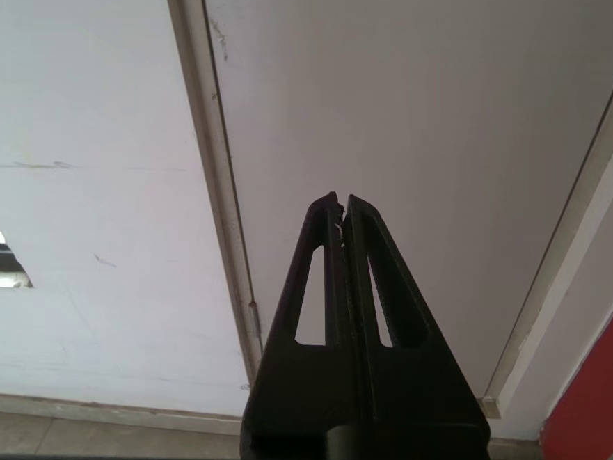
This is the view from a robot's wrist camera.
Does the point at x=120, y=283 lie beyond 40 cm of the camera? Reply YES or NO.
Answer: YES
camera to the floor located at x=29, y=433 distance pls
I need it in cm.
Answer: 115.2 cm
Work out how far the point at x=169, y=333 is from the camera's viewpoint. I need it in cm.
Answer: 90.1 cm
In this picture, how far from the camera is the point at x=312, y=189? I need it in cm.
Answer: 65.7 cm
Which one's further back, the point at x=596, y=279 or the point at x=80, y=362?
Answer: the point at x=80, y=362
